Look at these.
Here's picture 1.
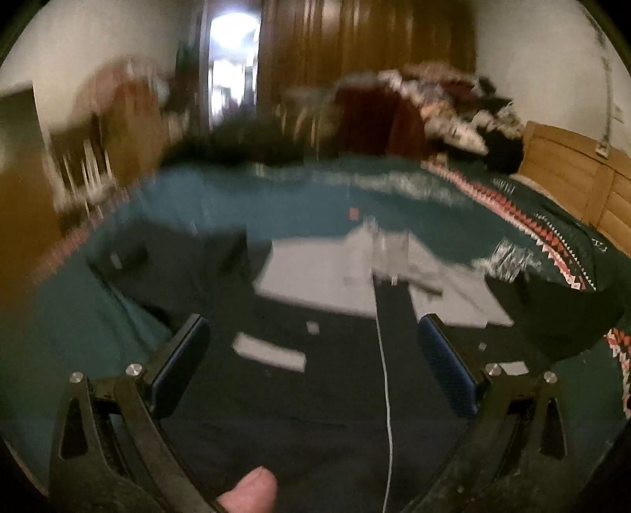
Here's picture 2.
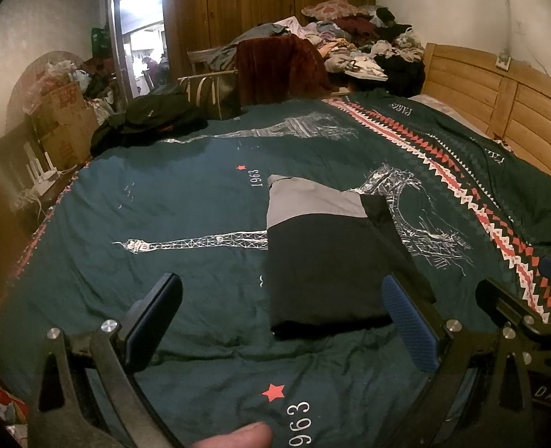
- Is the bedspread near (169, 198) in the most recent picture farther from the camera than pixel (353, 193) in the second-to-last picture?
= No.
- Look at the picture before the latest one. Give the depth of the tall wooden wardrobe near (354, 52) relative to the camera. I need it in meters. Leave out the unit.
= 1.405
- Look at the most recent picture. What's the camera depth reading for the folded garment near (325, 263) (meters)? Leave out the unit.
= 0.366
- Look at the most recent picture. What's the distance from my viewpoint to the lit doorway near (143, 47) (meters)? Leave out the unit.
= 1.622
